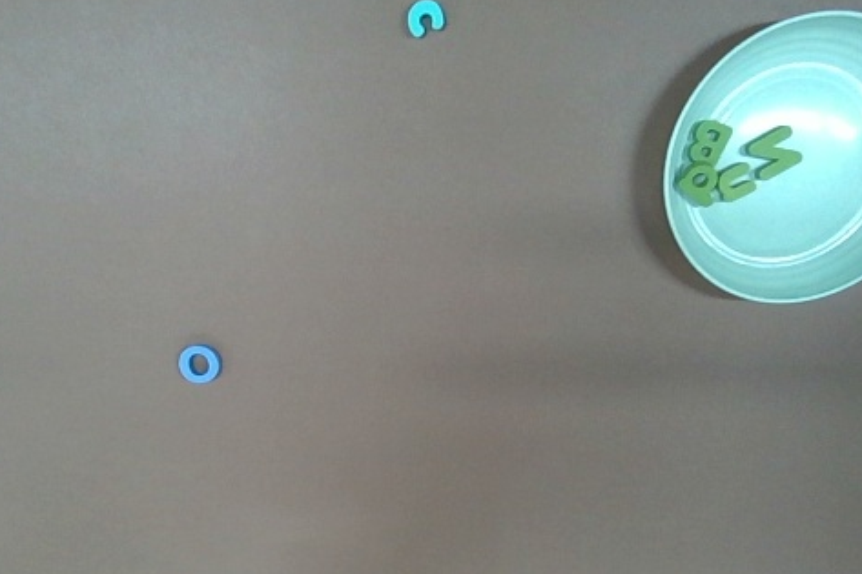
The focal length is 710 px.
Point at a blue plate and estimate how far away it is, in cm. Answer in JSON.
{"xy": [800, 159], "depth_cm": 50.9}
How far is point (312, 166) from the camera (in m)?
0.532
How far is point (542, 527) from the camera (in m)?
0.621
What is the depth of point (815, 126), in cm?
50.5
